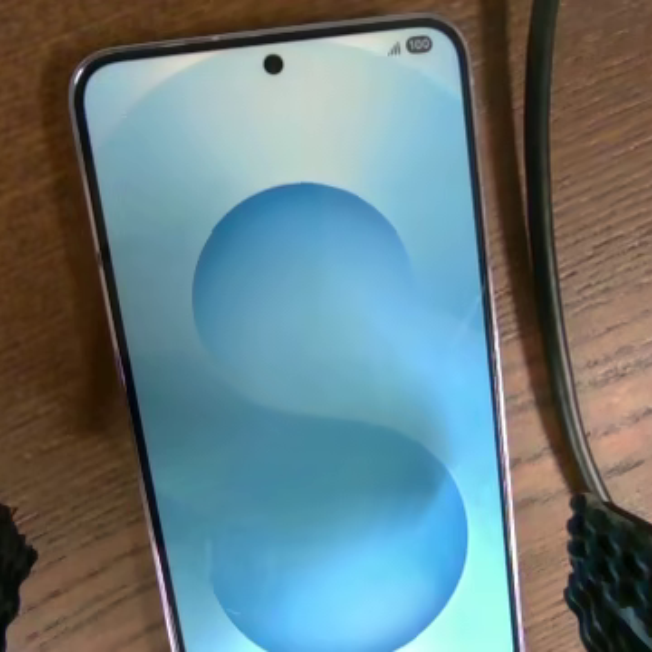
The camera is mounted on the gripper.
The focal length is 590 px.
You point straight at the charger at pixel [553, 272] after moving 2 inches to the right and 1 inch up.
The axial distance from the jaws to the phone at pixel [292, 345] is 1 inch.
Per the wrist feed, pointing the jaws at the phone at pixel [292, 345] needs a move up.
